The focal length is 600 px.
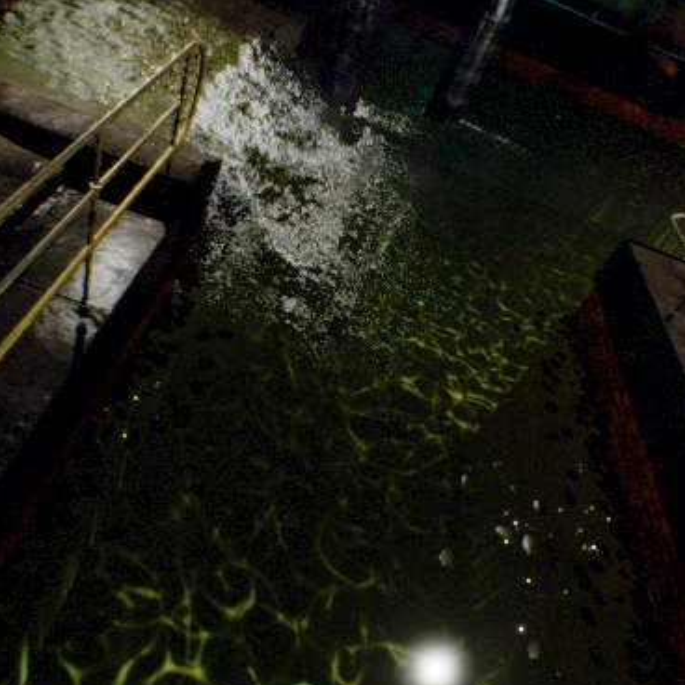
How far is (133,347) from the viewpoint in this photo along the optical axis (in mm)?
5043

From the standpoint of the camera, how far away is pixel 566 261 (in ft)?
55.7

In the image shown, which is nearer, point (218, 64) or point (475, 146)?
point (218, 64)

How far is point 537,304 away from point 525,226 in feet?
9.94

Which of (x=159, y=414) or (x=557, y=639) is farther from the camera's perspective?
(x=159, y=414)

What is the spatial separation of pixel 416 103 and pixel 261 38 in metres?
9.28

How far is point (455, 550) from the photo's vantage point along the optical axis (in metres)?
8.69

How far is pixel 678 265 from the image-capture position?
7.10m

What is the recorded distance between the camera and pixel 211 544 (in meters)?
8.08

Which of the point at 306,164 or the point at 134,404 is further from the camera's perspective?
the point at 306,164

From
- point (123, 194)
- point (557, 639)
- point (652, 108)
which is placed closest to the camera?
point (123, 194)

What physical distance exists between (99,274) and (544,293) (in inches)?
545

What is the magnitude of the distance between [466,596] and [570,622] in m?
2.17

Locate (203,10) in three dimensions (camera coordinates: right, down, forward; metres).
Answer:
(-1.80, -4.34, 7.41)

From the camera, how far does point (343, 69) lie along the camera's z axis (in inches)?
365

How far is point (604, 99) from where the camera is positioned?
15102 mm

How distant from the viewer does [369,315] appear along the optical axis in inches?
505

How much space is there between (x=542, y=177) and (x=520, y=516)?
1206cm

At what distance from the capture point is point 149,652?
6938mm

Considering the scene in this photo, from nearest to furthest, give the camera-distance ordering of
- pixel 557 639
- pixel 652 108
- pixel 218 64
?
pixel 557 639
pixel 218 64
pixel 652 108

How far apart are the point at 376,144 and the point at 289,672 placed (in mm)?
13358

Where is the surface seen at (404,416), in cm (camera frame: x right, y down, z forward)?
(110, 124, 1057)

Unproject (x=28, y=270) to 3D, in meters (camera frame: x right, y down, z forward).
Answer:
(-1.94, -0.46, 3.70)
